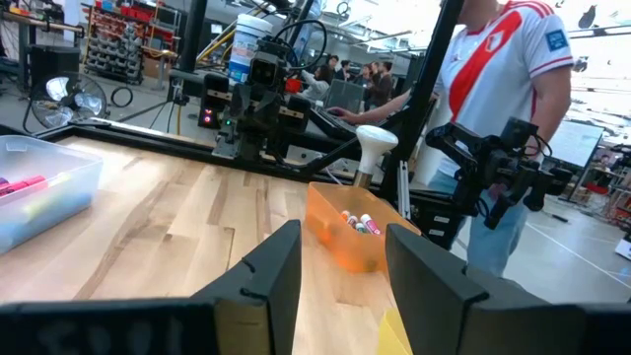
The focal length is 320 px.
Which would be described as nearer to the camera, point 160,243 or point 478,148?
point 160,243

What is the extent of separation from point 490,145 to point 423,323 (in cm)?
70.1

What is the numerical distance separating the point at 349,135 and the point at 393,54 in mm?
3304

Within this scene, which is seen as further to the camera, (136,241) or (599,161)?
(599,161)

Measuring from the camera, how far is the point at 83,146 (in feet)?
1.818

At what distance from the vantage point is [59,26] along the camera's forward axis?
2.416m

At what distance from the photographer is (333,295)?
38.0 cm

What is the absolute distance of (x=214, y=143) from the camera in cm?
71.9

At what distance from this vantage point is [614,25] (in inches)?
130.10

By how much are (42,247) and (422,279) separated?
1.207ft

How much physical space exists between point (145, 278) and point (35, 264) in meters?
0.090

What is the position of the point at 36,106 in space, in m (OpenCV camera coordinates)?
(-1.938, -0.515, 2.175)

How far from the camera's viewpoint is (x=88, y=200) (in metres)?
0.395

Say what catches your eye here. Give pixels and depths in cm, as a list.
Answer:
- fan [60, 94]: 211.0 cm

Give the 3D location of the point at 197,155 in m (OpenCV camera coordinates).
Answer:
(-0.244, -0.052, 0.645)

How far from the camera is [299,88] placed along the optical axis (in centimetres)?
57.8

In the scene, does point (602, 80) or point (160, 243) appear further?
point (602, 80)

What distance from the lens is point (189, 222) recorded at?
41.9 cm
